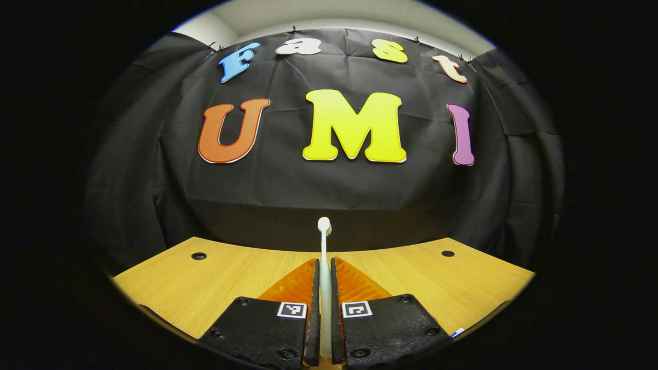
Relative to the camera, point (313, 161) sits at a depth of 0.486 m.
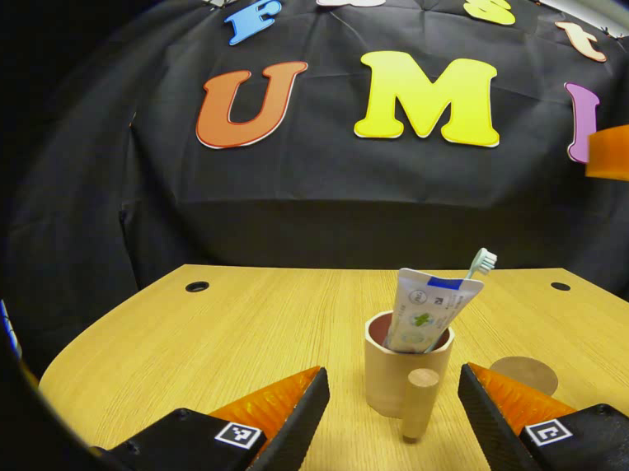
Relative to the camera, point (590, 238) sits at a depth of 0.427 m.
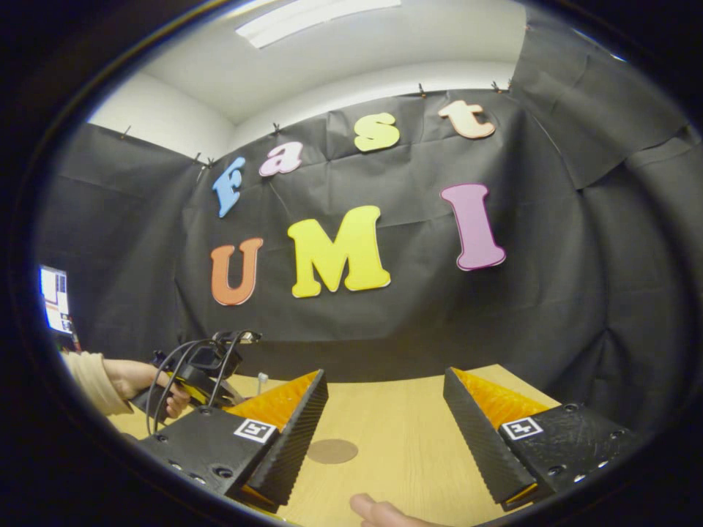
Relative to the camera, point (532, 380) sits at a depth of 0.471 m.
